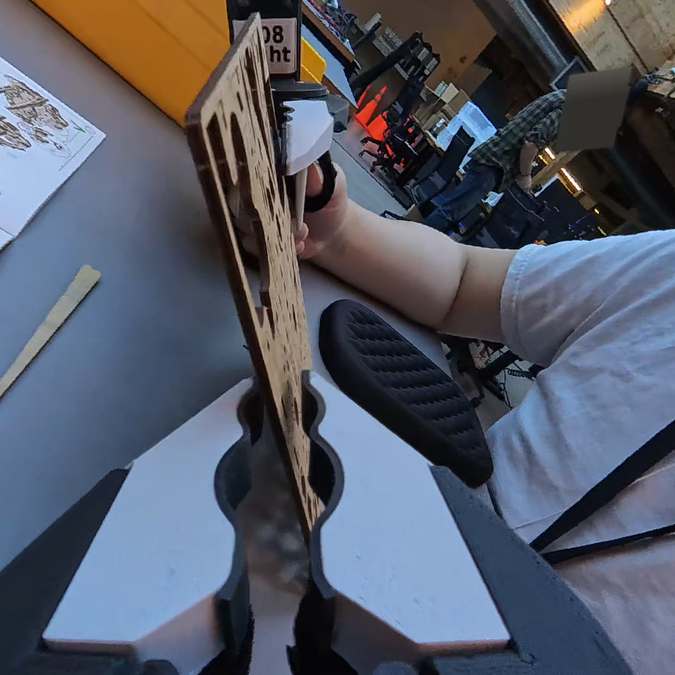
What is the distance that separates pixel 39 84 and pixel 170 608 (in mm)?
357

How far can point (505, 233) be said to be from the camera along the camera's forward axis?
11.214ft

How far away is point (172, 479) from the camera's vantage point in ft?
0.281

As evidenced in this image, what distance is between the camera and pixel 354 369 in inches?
12.68

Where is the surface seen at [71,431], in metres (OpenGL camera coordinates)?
(-0.096, -0.034, -0.154)

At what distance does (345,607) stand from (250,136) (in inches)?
4.71

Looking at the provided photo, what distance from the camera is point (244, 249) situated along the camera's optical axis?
1.154 ft

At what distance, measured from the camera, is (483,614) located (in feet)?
0.209

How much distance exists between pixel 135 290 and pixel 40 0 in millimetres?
302

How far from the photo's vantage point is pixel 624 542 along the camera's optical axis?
1.000 feet

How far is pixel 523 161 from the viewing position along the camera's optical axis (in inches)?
138.37

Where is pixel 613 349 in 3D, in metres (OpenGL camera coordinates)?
(0.220, -0.016, -0.411)

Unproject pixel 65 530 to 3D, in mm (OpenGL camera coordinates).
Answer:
(-48, -34, -72)

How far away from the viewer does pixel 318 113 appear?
27.1cm

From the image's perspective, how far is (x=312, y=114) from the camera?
267 mm
